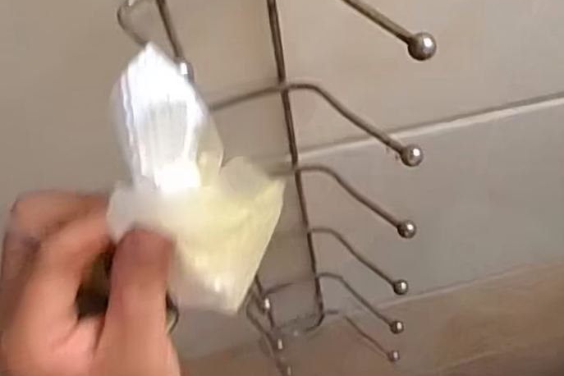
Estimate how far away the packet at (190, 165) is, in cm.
23.0
